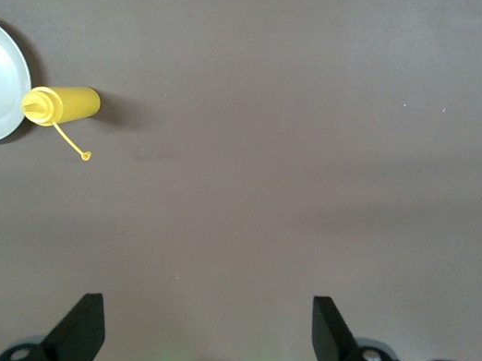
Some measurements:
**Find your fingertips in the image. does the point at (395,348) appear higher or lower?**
Lower.

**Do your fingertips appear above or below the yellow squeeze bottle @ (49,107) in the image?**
Below.

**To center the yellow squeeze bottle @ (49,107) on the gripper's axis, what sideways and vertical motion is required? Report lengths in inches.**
Left 8.2in, then up 4.3in.

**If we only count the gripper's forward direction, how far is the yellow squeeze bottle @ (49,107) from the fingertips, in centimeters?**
27.7cm.

